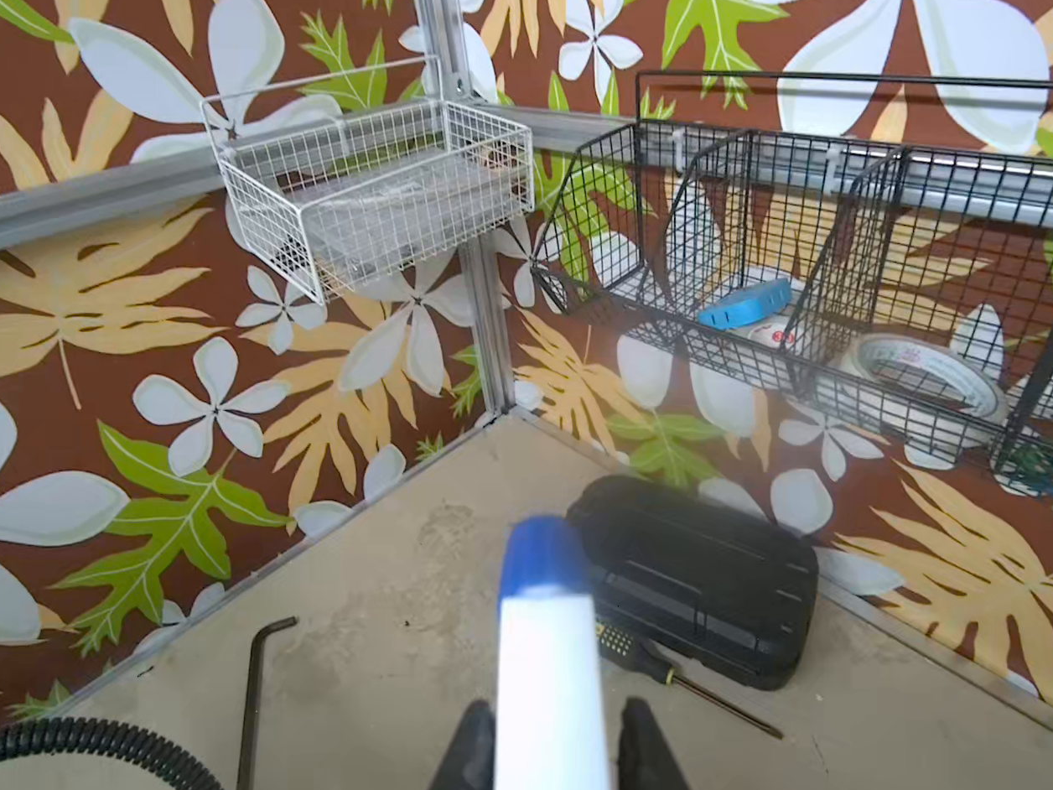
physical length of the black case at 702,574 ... 24 centimeters
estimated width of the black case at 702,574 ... 14 centimeters
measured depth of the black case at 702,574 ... 53 centimeters
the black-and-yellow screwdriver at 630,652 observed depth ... 52 centimeters
